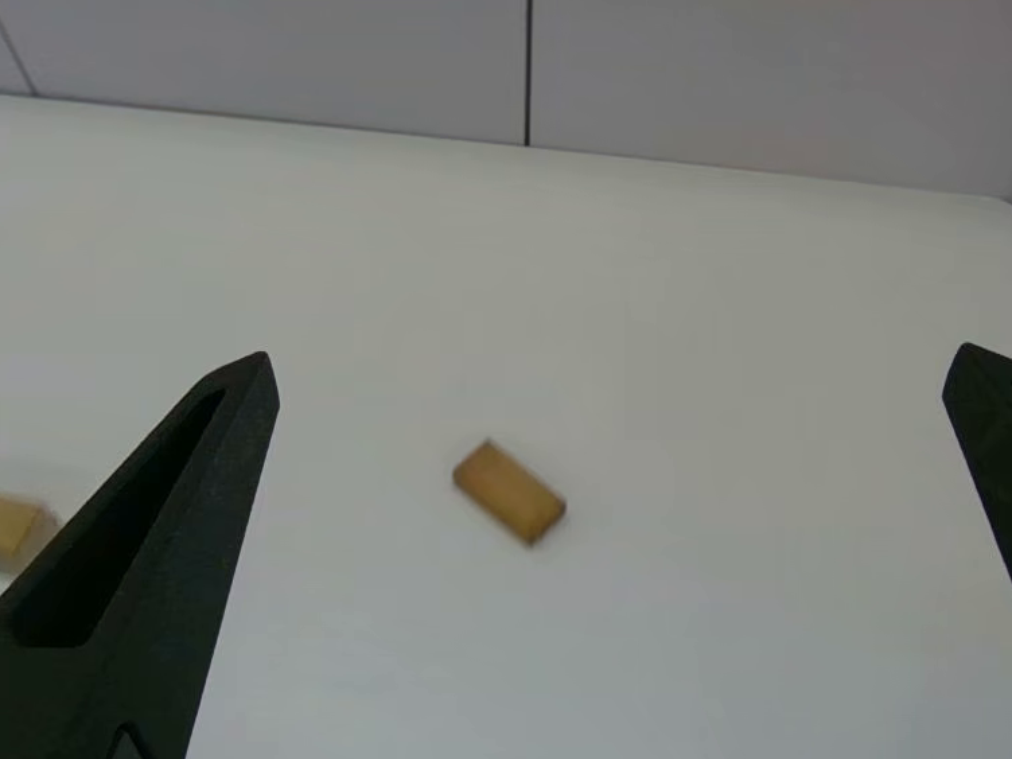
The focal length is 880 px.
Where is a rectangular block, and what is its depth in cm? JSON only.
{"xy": [493, 477], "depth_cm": 47.3}
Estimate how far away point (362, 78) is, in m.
0.62
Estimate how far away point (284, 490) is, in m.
0.49
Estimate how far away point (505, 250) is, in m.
0.61
